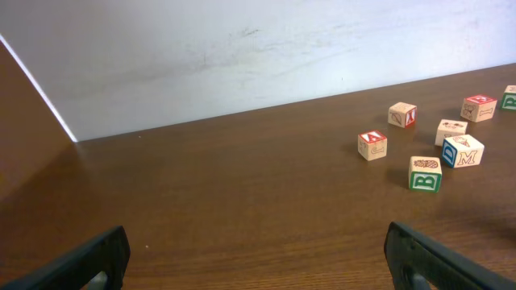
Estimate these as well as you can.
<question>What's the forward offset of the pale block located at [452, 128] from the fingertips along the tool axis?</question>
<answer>Approximately 26.2 cm</answer>
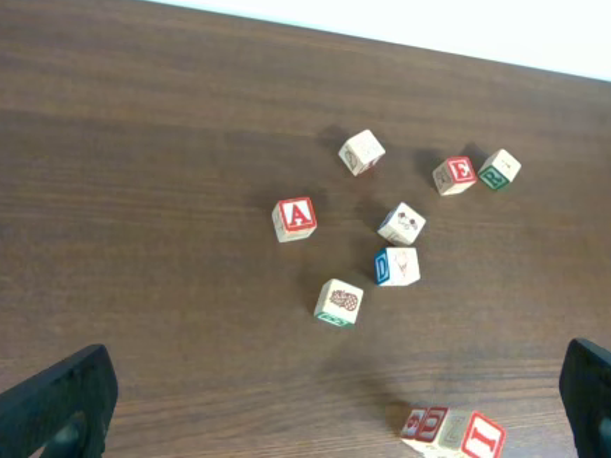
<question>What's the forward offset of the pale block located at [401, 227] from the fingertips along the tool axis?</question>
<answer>Approximately 31.3 cm</answer>
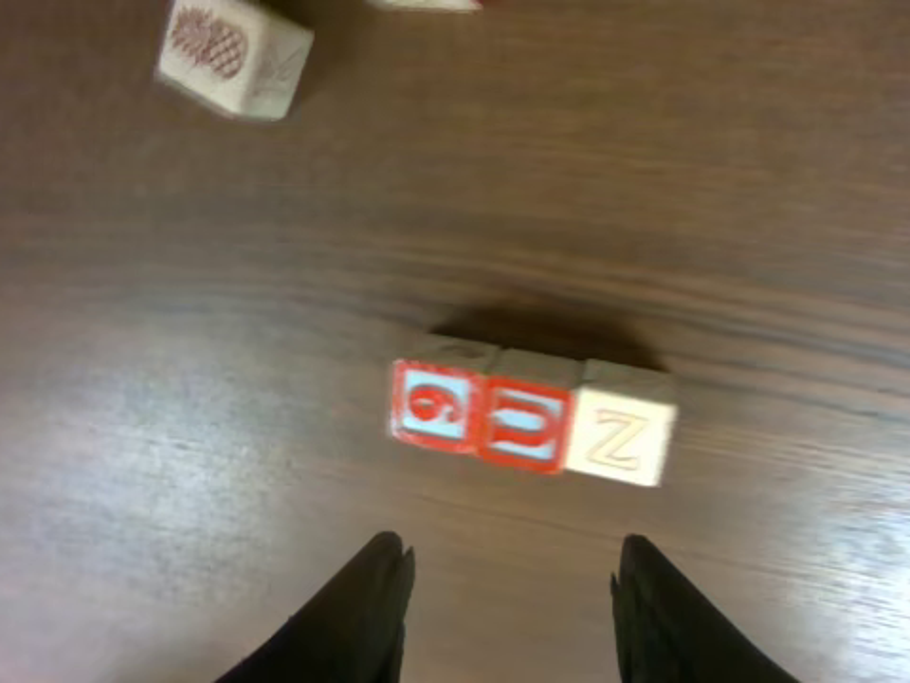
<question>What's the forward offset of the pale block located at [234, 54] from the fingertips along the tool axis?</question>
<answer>Approximately 12.9 cm</answer>
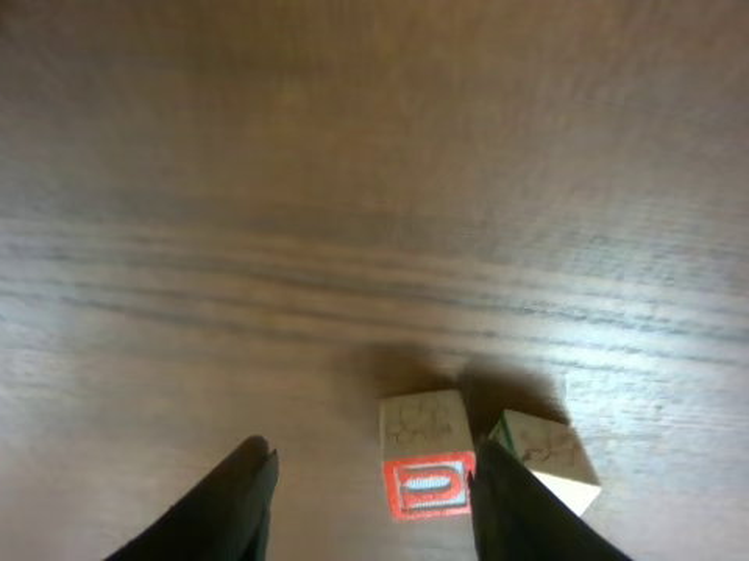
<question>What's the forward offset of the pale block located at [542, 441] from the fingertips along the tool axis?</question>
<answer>Approximately 6.6 cm</answer>
